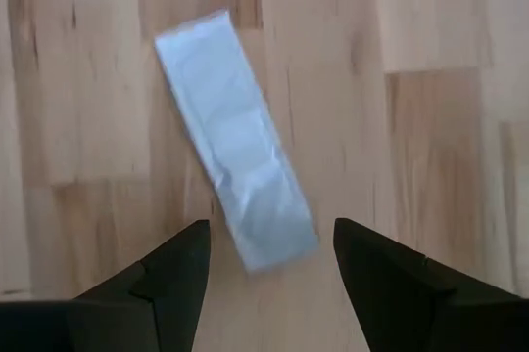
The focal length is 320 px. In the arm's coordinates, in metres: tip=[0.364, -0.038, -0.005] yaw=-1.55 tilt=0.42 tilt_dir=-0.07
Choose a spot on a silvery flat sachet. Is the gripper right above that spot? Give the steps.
Silvery flat sachet: pixel (236, 191)
Where the gripper would land: (275, 227)
Offset right in the picture: about -0.015 m
Offset up in the picture: about 0.013 m
Picture right, in the arm's axes = (cos(yaw), sin(yaw)) = (cos(-1.55), sin(-1.55)) = (0.021, -1.000)
Picture up, in the arm's axes = (-sin(yaw), cos(yaw)) = (1.000, 0.021)
Move = offset right * picture right + offset up * picture up = -0.015 * (0.021, -1.000) + 0.013 * (1.000, 0.021) = (0.013, 0.015) m
New position = tip + move = (0.364, -0.038) + (0.013, 0.015) = (0.377, -0.023) m
Distance to move = sqrt(0.013^2 + 0.015^2) = 0.01985 m
Lined up (within 0.02 m)? 0.01985 < 0.02, so yes
